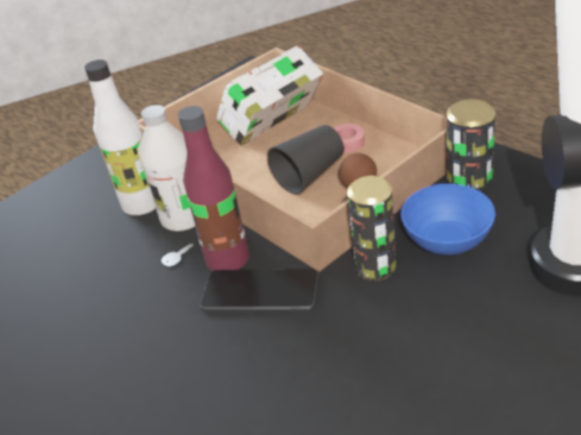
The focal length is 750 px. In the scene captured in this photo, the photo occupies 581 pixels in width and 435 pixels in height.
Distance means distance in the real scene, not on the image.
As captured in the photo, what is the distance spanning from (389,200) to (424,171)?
204mm

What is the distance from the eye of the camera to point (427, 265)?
964mm

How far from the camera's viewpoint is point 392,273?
961mm

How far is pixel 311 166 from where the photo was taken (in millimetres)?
1073

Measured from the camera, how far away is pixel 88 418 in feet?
2.799

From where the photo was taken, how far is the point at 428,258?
973mm

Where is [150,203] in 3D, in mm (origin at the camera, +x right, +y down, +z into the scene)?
(-205, -20, 1124)

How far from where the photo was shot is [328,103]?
4.211 ft

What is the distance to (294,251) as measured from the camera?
39.62 inches

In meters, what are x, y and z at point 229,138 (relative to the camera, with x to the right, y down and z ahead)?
(-0.099, -0.131, 1.249)

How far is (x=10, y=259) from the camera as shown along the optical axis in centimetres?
108.6

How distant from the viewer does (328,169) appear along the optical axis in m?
1.148

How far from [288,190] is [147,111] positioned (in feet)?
0.779

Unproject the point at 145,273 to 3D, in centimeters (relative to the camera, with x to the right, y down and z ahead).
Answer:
(-19.4, 7.6, 102.5)
